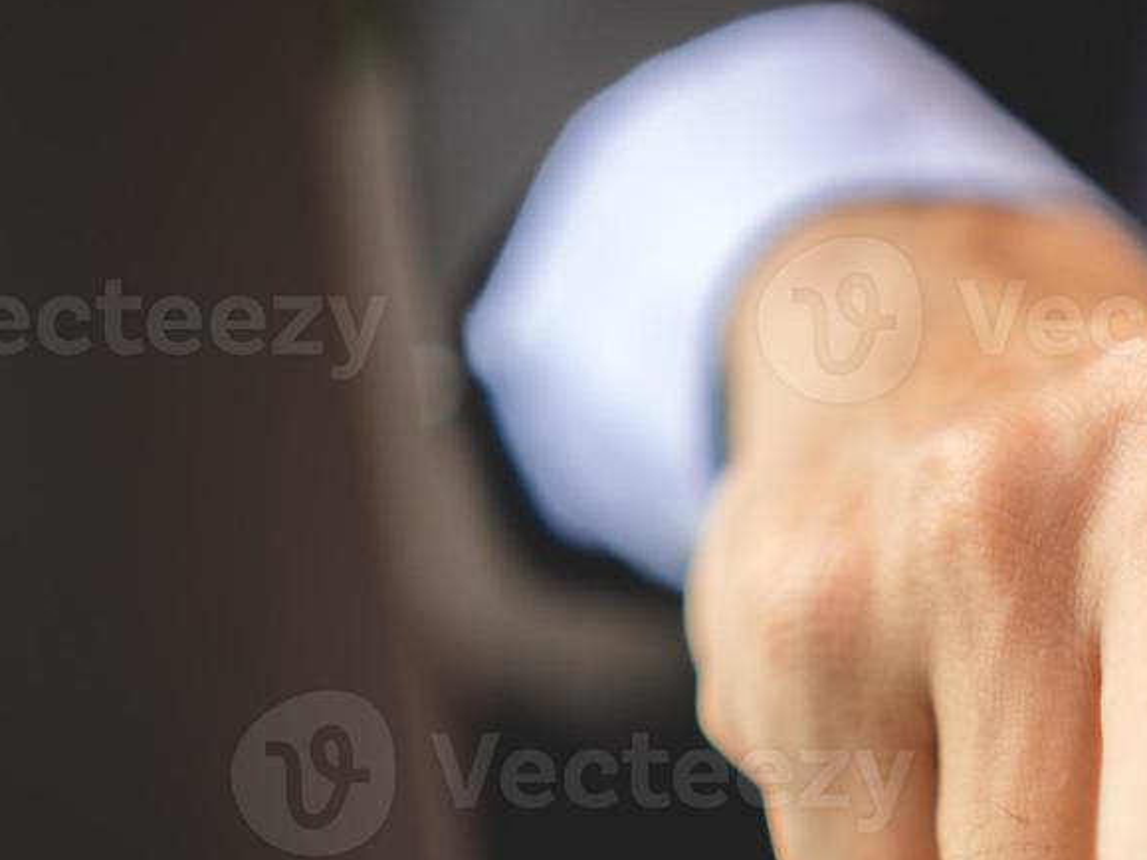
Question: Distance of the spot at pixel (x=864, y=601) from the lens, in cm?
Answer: Maybe 25.6 cm.

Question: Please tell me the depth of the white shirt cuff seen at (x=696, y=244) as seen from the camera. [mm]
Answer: Roughly 408 mm.

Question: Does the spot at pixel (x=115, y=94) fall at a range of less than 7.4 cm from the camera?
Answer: no

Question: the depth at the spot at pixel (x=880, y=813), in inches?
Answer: Estimated at 10.3 in.

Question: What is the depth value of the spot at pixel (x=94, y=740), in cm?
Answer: The depth is 19.3 cm.

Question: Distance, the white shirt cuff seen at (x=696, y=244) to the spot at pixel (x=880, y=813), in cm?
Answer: Estimated: 16.9 cm.

